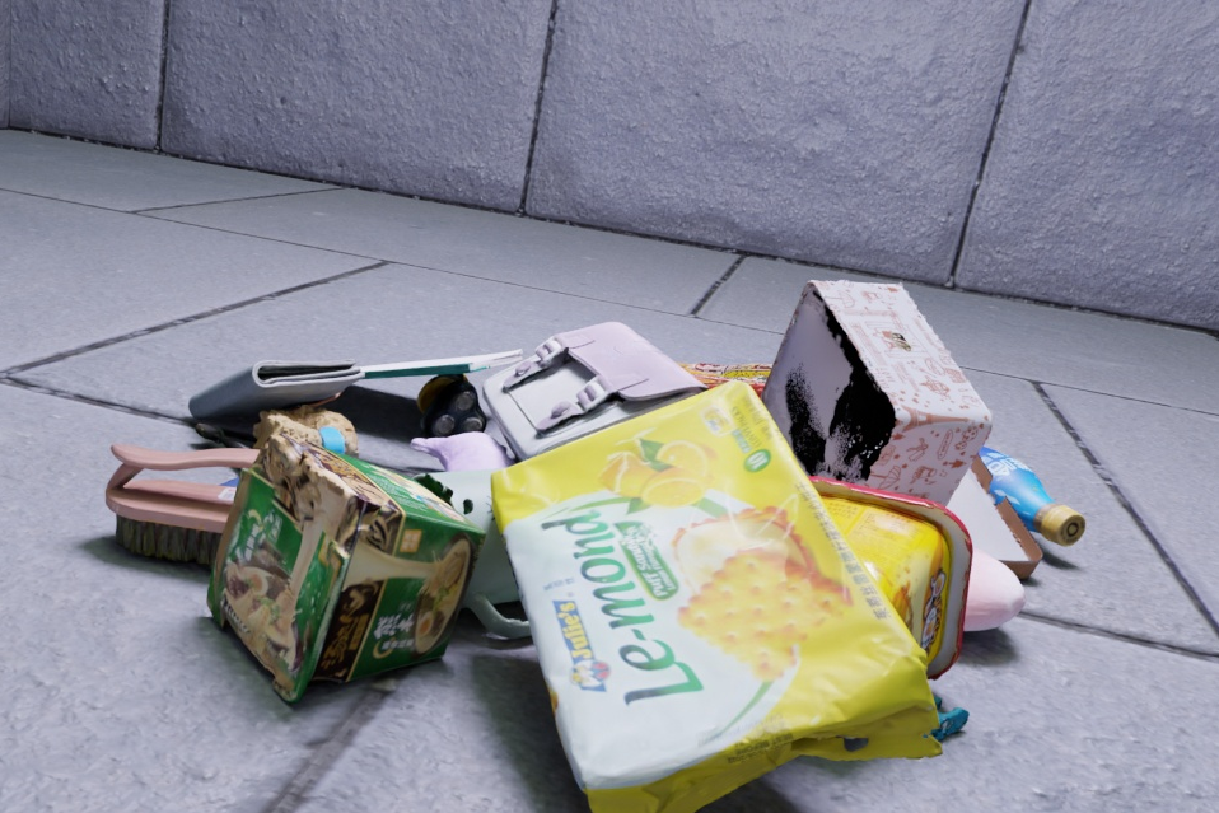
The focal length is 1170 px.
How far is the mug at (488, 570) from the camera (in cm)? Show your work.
Opposite edges: (455, 471), (491, 635)
Real size: about 10.3 cm
Apparent size = sqrt((491 - 455)^2 + (635 - 471)^2) = 168 px
Distance from the camera = focal length * real size / apparent size = 1170 * 10.3 / 168 = 71.7 cm
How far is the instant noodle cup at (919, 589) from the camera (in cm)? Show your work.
Opposite edges: (815, 477), (942, 742)
Real size: about 16.5 cm
Apparent size = sqrt((942 - 815)^2 + (742 - 477)^2) = 294 px
Distance from the camera = focal length * real size / apparent size = 1170 * 16.5 / 294 = 65.7 cm
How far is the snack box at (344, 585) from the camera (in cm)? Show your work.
Opposite edges: (371, 463), (292, 703)
Real size: about 13.8 cm
Apparent size = sqrt((371 - 292)^2 + (703 - 463)^2) = 253 px
Distance from the camera = focal length * real size / apparent size = 1170 * 13.8 / 253 = 63.8 cm
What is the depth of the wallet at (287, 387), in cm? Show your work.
Opposite edges: (188, 407), (361, 367)
Real size: about 14.8 cm
Apparent size = sqrt((361 - 188)^2 + (407 - 367)^2) = 178 px
Distance from the camera = focal length * real size / apparent size = 1170 * 14.8 / 178 = 97.3 cm
